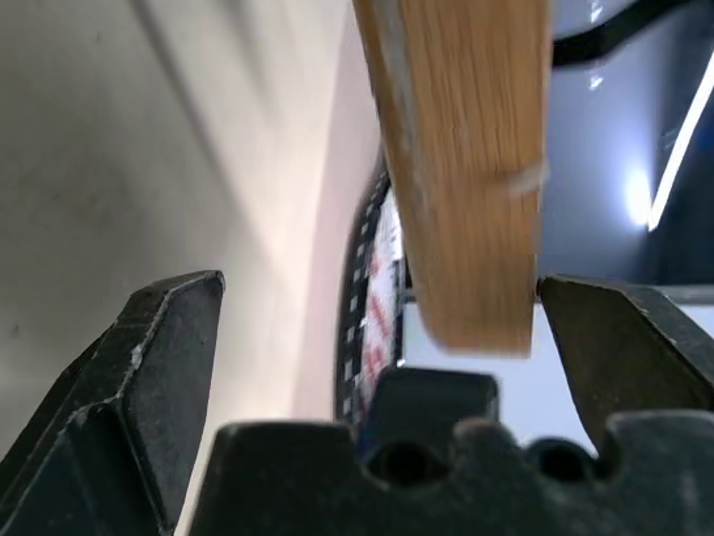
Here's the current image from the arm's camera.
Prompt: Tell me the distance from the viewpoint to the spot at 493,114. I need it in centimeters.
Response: ~8 cm.

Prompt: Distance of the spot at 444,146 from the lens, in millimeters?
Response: ~89 mm.

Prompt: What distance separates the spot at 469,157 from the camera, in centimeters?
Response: ~9 cm.

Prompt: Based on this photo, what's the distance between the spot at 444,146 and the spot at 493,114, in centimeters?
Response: ~1 cm.

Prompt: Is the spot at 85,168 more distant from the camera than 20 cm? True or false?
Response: False.

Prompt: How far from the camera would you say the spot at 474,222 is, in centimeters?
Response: ~10 cm.

